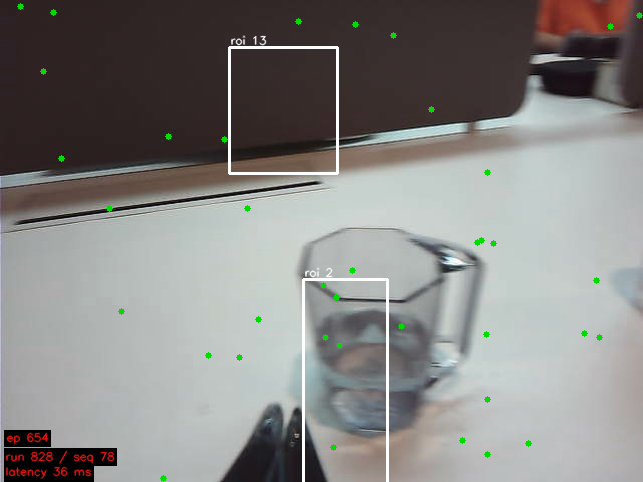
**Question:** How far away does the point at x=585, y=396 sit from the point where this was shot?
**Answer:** About 295 mm.

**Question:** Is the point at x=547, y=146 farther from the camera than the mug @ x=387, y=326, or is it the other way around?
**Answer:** The point at x=547, y=146.

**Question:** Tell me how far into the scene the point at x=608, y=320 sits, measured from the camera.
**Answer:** About 359 mm.

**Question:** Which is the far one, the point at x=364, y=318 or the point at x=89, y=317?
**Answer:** The point at x=89, y=317.

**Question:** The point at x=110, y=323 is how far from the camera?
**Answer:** About 375 mm.

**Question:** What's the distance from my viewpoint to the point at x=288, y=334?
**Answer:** About 355 mm.

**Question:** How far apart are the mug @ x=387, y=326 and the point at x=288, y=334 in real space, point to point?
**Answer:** About 145 mm.

